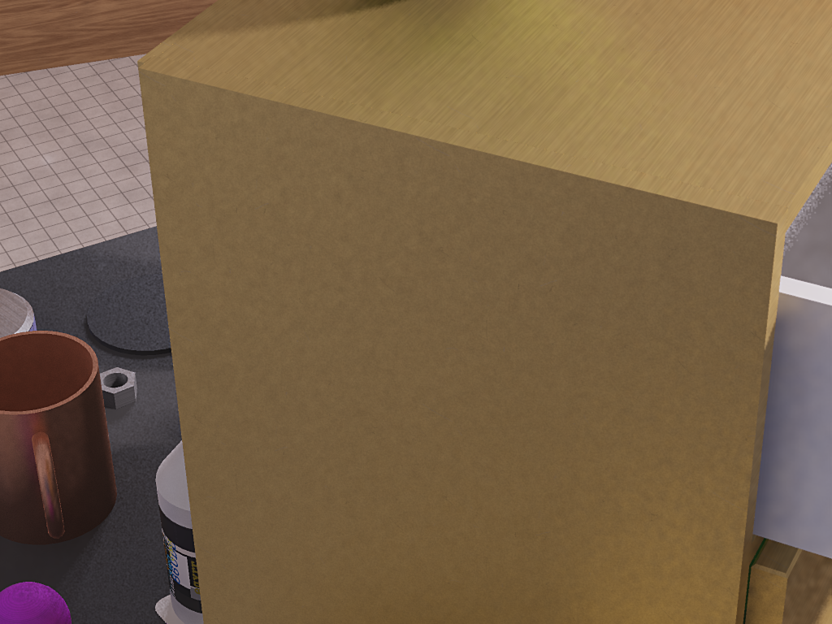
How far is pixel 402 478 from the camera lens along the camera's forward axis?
64.2 cm

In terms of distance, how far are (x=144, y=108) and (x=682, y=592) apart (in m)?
0.231

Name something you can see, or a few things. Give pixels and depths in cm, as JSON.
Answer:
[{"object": "nut", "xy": [119, 387], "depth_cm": 128.3}]

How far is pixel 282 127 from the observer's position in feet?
1.916

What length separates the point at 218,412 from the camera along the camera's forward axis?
2.194 feet

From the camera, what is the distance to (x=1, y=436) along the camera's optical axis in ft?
3.706

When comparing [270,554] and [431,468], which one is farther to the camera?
[270,554]

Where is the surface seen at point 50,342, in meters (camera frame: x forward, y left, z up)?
(1.187, 0.227, -0.019)

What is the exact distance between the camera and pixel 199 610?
1.102 meters

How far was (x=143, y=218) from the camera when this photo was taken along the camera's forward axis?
311.0 cm

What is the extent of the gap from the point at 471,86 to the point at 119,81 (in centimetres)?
298.3

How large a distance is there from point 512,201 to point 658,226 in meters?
0.046

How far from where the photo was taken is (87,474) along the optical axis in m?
1.165

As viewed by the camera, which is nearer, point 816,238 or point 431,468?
point 431,468

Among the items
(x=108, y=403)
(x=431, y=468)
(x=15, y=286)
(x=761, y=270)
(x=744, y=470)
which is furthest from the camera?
(x=15, y=286)

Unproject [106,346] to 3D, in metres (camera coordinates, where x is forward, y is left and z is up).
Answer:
(1.344, 0.218, -0.024)

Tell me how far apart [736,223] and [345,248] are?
0.133m

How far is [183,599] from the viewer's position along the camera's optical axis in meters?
1.105
